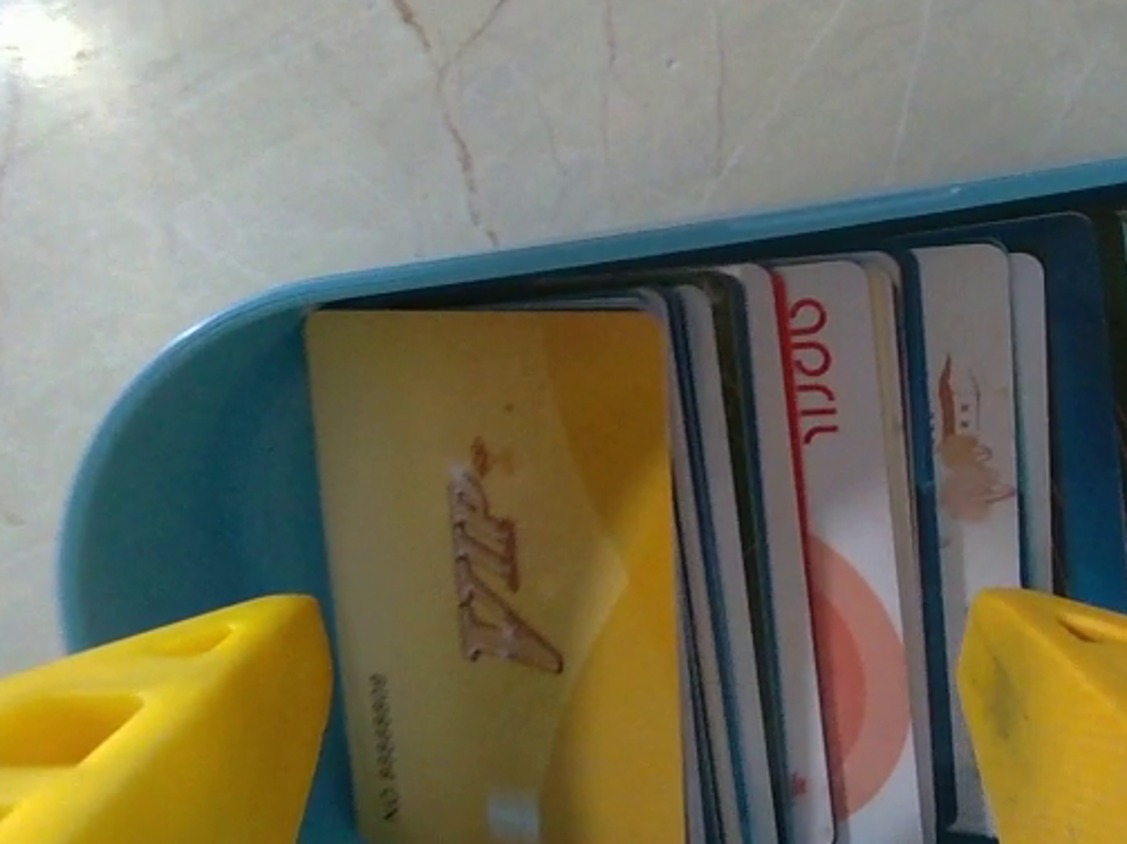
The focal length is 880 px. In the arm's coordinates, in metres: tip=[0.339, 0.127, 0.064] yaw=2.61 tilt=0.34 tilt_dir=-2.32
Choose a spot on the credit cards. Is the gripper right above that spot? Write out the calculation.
Credit cards: at (841, 513)
Where the gripper would land: (631, 566)
Offset right in the picture ≈ 0.029 m
Offset up in the picture ≈ 0.004 m
Picture right, in the arm's axes = (cos(yaw), sin(yaw)) = (cos(2.61), sin(2.61)) = (-0.862, 0.507)
Picture up, in the arm's axes = (-sin(yaw), cos(yaw)) = (-0.507, -0.862)
Move = offset right × picture right + offset up × picture up = 0.029 × (-0.862, 0.507) + 0.004 × (-0.507, -0.862) = (-0.027, 0.011) m
Goal = tip + move = (0.339, 0.127) + (-0.027, 0.011) = (0.312, 0.138) m
Distance to move = √((-0.027)² + 0.011²) = 0.029 m
Lined up (within 0.02 m)? 0.029 ≥ 0.02, so no
